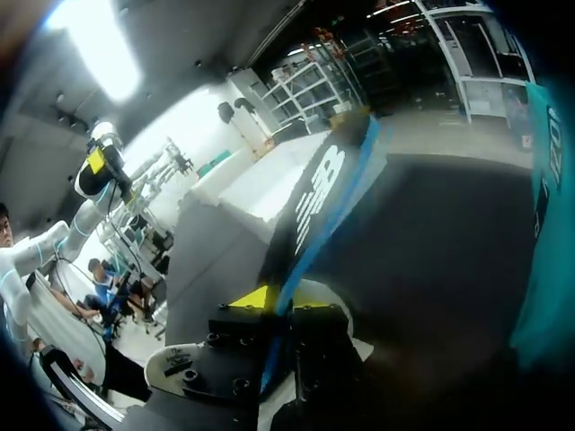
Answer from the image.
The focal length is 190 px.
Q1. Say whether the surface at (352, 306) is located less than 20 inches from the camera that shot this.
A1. yes

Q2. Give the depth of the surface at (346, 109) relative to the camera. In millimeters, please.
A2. 2667 millimeters

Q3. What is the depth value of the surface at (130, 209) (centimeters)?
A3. 119 centimeters

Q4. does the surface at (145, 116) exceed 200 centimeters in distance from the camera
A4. yes

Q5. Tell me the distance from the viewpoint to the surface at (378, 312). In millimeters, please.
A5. 168 millimeters

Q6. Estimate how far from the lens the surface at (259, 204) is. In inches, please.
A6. 23 inches

